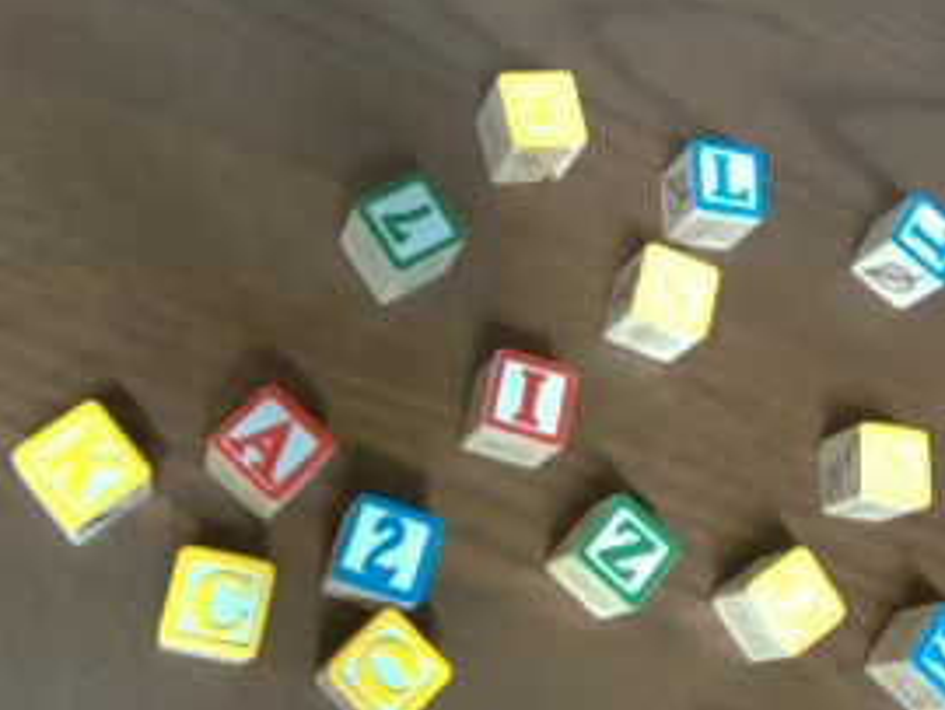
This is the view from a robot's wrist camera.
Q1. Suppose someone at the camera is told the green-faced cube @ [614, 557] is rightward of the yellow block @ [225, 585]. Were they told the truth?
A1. yes

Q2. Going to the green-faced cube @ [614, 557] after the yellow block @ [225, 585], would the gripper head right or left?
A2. right

